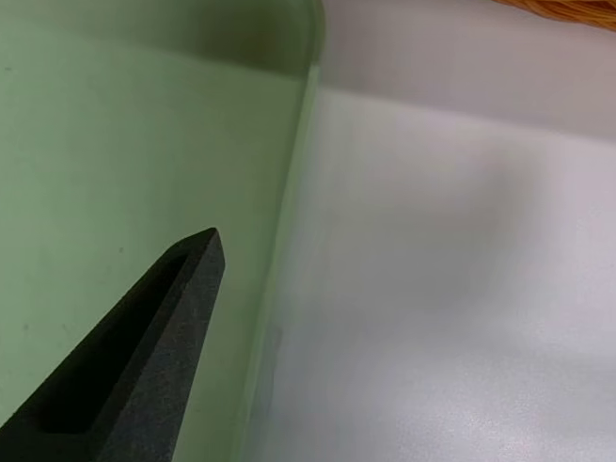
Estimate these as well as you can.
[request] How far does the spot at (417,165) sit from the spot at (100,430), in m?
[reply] ~0.160 m
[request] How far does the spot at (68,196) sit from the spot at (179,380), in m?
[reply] ~0.142 m
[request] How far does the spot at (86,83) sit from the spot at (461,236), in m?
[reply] ~0.141 m
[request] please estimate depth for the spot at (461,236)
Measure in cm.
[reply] 20.9 cm or so.
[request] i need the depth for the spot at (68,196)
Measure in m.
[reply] Around 0.224 m.
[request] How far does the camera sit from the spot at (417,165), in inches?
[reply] I'd say 8.5 in.
